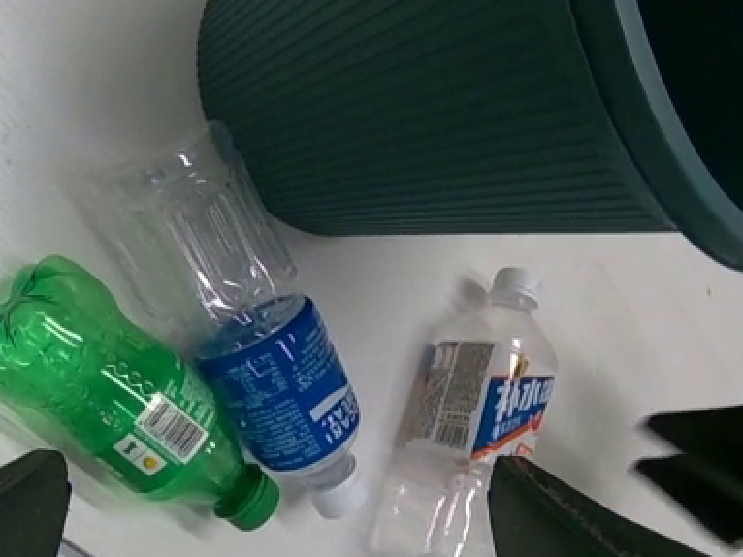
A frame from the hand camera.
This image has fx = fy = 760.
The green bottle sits 0.300 metres from the camera.
